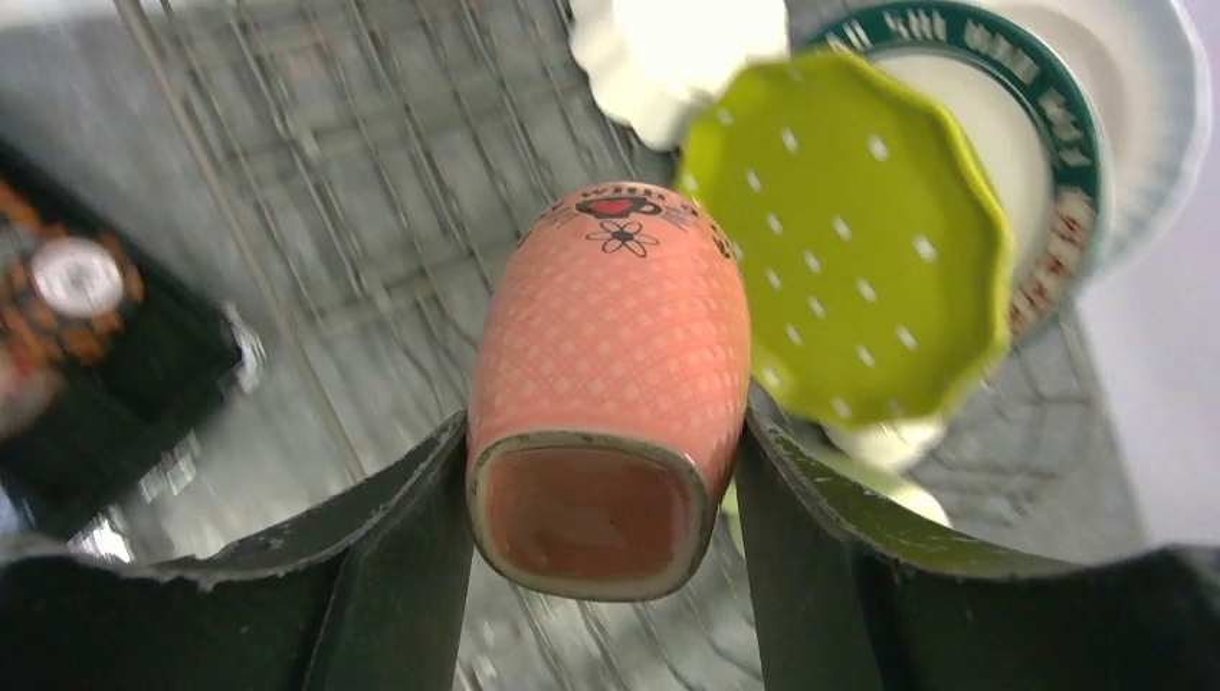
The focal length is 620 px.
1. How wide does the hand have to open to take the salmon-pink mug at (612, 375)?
Approx. 5.5 centimetres
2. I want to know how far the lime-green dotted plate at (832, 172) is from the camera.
Approx. 29.4 centimetres
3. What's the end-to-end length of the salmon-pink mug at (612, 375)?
Approx. 9.8 centimetres
